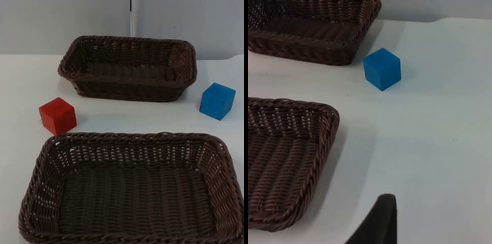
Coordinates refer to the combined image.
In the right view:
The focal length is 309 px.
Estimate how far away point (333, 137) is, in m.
0.430
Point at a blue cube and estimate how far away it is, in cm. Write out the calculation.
Location: (383, 68)
Edge pixels: (374, 52), (391, 85)
Size in the image = √((391 − 374)² + (85 − 52)²) = 37 px
Actual size ≈ 6.8 cm
Depth = focal length × actual size / size in the image = 309 × 6.8 / 37 = 56.8 cm
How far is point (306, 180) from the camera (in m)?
0.379
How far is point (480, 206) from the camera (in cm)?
41.8
